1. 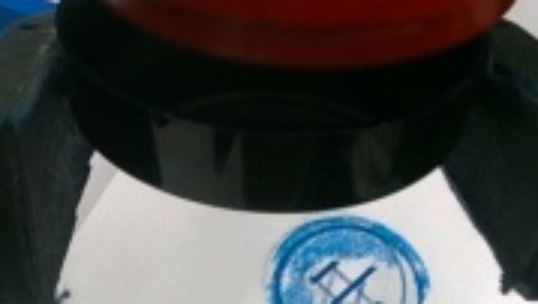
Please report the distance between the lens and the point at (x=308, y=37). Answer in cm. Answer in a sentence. The point at (x=308, y=37) sits about 7.0 centimetres away.
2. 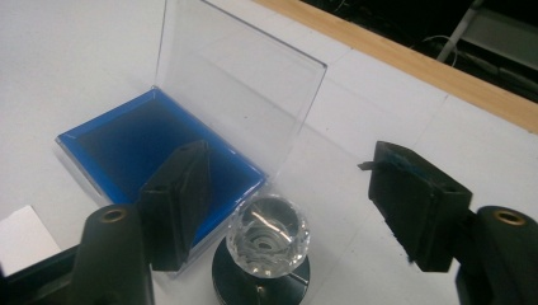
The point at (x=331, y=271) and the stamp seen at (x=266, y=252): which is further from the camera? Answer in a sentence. The point at (x=331, y=271) is the farther one.
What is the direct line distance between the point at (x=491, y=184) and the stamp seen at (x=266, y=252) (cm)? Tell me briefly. About 21.8 centimetres apart.
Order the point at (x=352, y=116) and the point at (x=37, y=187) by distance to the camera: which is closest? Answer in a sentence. That's the point at (x=37, y=187).
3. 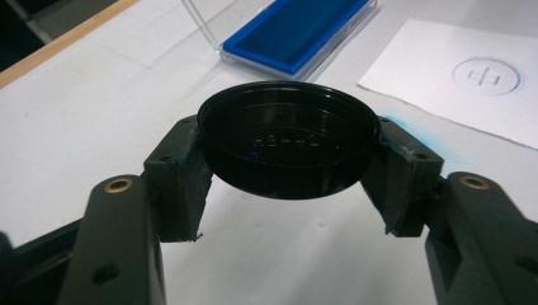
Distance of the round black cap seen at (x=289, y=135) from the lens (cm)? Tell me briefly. Looks like 9.5 centimetres.
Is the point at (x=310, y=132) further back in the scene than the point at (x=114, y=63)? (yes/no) no
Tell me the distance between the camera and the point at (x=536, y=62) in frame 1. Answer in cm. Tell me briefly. Looks like 8.8 centimetres.
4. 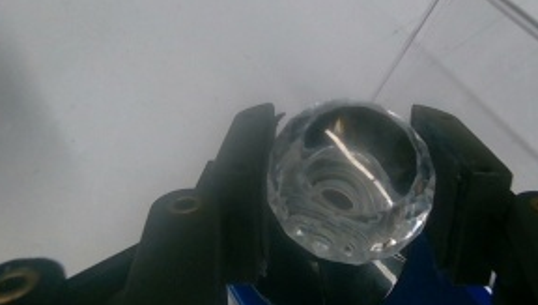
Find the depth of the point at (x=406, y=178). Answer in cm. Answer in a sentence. The depth is 8.1 centimetres.
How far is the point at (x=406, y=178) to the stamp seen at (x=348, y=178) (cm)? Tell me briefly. Somewhere around 1.2 centimetres.
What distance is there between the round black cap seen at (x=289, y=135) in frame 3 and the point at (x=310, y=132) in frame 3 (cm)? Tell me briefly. ~0.7 centimetres
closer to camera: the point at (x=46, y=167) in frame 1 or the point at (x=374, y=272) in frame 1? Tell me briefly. The point at (x=46, y=167) in frame 1, it seems.
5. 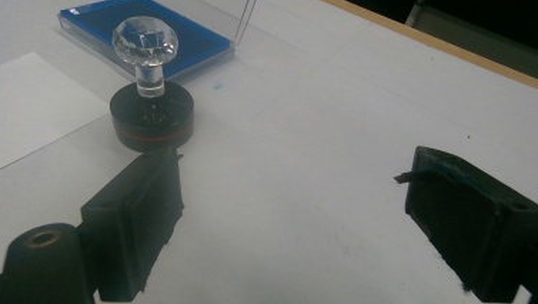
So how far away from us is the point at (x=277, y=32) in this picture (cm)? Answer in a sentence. I'd estimate 35.6 centimetres.
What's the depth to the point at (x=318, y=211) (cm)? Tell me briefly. 19.4 centimetres, roughly.
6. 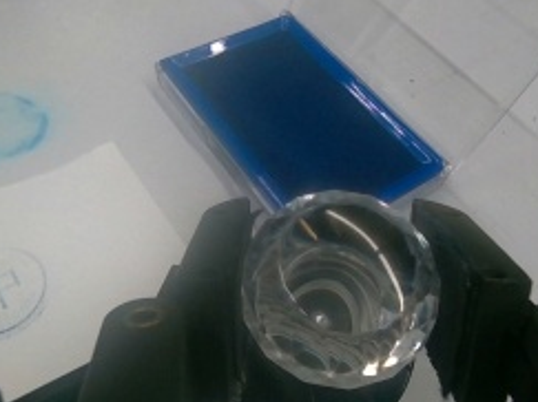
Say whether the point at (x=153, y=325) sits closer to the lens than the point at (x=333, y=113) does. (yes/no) yes
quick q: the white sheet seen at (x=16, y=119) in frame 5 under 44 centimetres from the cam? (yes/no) yes
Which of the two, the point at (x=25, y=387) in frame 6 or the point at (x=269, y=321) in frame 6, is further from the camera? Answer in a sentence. The farther one is the point at (x=25, y=387) in frame 6.
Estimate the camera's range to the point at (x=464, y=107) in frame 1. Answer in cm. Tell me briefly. Roughly 8.4 centimetres from the viewpoint.
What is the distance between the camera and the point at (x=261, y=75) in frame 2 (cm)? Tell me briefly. 18.4 centimetres.
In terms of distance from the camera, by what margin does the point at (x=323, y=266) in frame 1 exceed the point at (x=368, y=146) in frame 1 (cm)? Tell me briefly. Roughly 11.5 centimetres.
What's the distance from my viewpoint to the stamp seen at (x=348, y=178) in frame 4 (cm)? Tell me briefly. Depth: 8.3 centimetres.
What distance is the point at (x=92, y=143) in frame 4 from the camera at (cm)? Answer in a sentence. The depth is 20.8 centimetres.
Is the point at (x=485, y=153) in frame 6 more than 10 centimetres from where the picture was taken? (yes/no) yes
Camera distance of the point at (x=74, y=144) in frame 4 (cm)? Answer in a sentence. The point at (x=74, y=144) in frame 4 sits about 20.8 centimetres away.
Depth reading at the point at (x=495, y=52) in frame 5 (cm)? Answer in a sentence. That's 142.3 centimetres.
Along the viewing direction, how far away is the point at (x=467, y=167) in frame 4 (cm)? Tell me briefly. About 7.2 centimetres from the camera.
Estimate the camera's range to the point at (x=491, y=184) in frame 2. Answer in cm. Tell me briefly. Maybe 22.4 centimetres.
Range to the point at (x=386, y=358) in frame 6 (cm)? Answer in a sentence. It's about 7.6 centimetres away.
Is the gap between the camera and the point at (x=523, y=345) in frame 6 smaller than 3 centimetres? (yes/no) no
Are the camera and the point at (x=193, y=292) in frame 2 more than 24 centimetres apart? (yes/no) no
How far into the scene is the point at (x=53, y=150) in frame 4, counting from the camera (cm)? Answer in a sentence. It's about 20.7 centimetres away.
